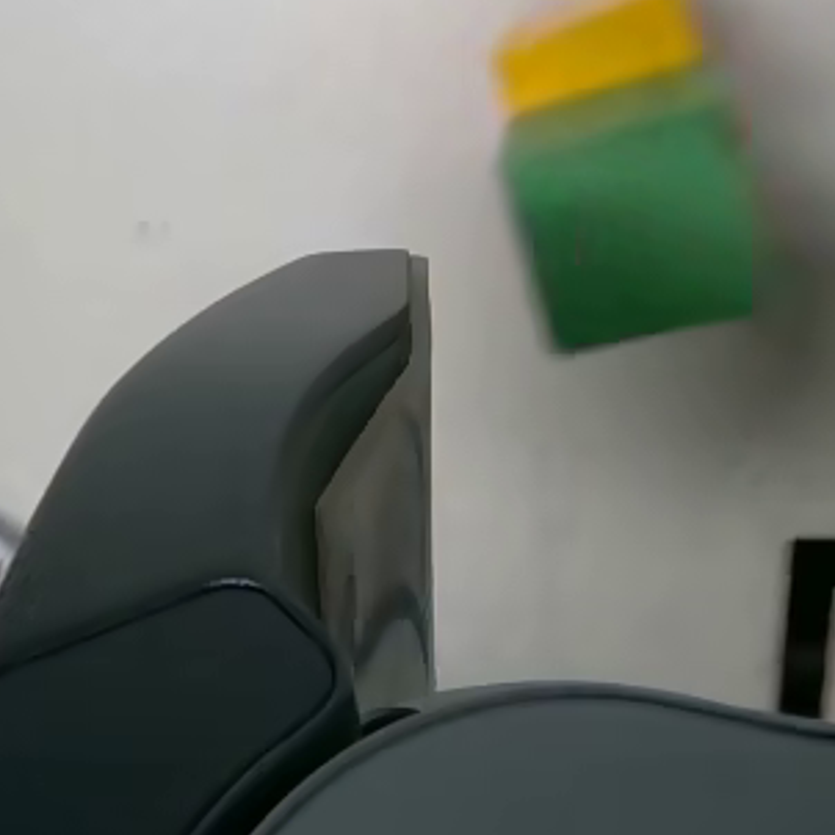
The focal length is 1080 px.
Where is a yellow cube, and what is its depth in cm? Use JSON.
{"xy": [640, 37], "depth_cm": 26.3}
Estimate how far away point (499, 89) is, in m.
0.296
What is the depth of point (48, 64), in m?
0.315
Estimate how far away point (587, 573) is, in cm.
36.9
